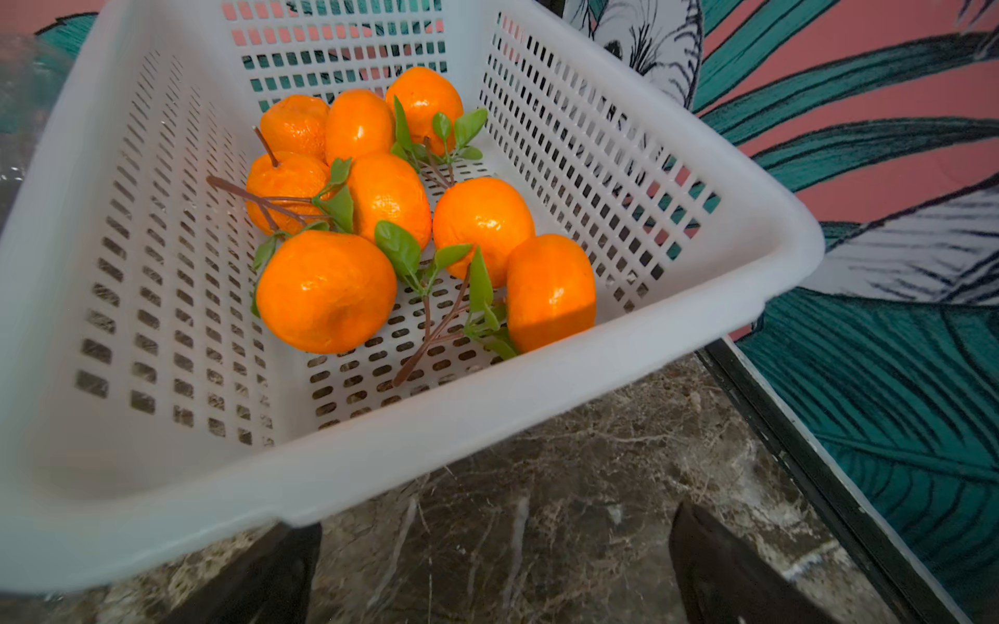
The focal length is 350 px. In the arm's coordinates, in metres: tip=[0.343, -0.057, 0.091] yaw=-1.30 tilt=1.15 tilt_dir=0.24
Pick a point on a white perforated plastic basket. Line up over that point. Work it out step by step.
White perforated plastic basket: pixel (540, 389)
Where the gripper would land: (482, 562)
Offset right in the picture ≈ 0.010 m
Offset up in the picture ≈ 0.026 m
Picture right, in the arm's axes = (cos(yaw), sin(yaw)) = (cos(-1.30), sin(-1.30)) = (0.267, -0.964)
Picture up, in the arm's axes = (-sin(yaw), cos(yaw)) = (0.964, 0.267)
Move = offset right · picture right + offset up · picture up = 0.010 · (0.267, -0.964) + 0.026 · (0.964, 0.267) = (0.028, -0.003) m
New position = tip + move = (0.343, -0.057) + (0.028, -0.003) = (0.371, -0.060) m
Distance to move = √(0.028² + (-0.003)²) = 0.028 m
Already lined up (within 0.02 m)? 0.028 ≥ 0.02, so no
